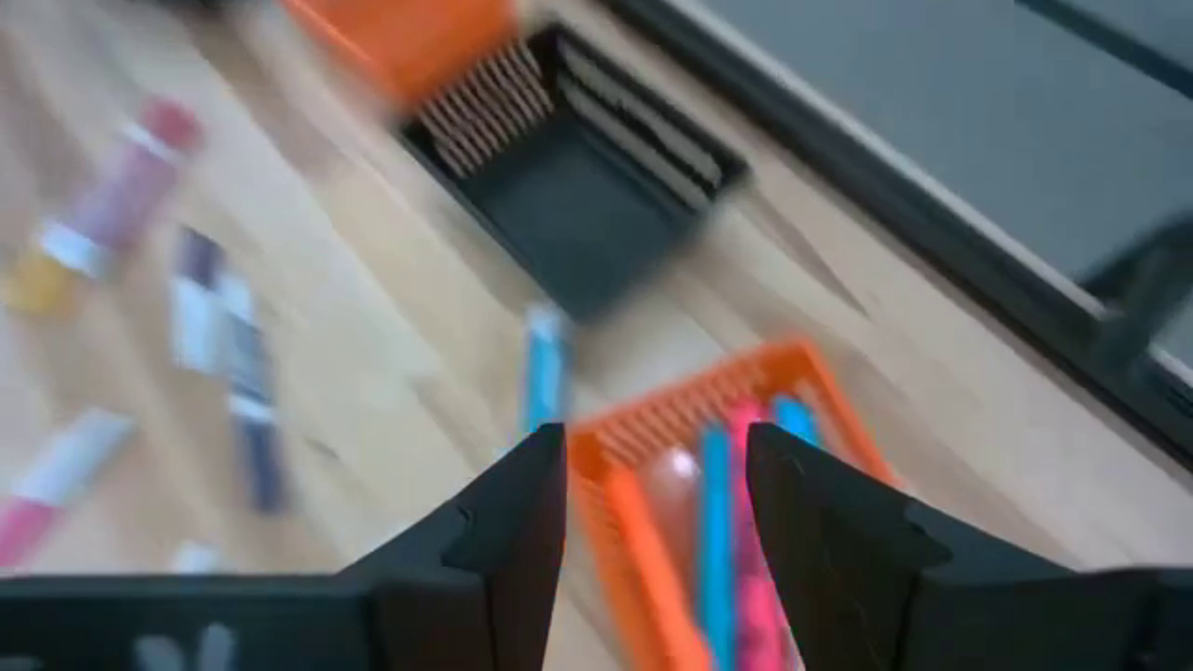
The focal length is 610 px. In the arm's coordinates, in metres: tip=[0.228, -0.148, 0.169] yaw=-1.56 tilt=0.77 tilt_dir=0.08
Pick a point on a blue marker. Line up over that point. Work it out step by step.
Blue marker: at (718, 604)
Where the gripper would land: (648, 529)
Offset right in the image ≈ 0.027 m
Offset up in the image ≈ -0.027 m
Image right, in the arm's axes = (cos(yaw), sin(yaw)) = (cos(-1.56), sin(-1.56)) = (0.011, -1.000)
Image up, in the arm's axes = (-sin(yaw), cos(yaw)) = (1.000, 0.011)
Move = offset right × image right + offset up × image up = 0.027 × (0.011, -1.000) + (-0.027) × (1.000, 0.011) = (-0.027, -0.027) m
Target = tip + move = (0.228, -0.148) + (-0.027, -0.027) = (0.201, -0.175) m
Distance to move = √((-0.027)² + (-0.027)²) = 0.038 m
Already lined up (within 0.02 m)? 0.038 ≥ 0.02, so no
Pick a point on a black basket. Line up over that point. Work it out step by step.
Black basket: at (589, 176)
Where the gripper would land: (648, 529)
Offset right in the image ≈ -0.029 m
Offset up in the image ≈ 0.202 m
Image right, in the arm's axes = (cos(yaw), sin(yaw)) = (cos(-1.56), sin(-1.56)) = (0.011, -1.000)
Image up, in the arm's axes = (-sin(yaw), cos(yaw)) = (1.000, 0.011)
Move = offset right × image right + offset up × image up = -0.029 × (0.011, -1.000) + 0.202 × (1.000, 0.011) = (0.202, 0.031) m
Target = tip + move = (0.228, -0.148) + (0.202, 0.031) = (0.430, -0.117) m
Distance to move = √(0.202² + 0.031²) = 0.204 m
Already lined up (within 0.02 m)? 0.204 ≥ 0.02, so no
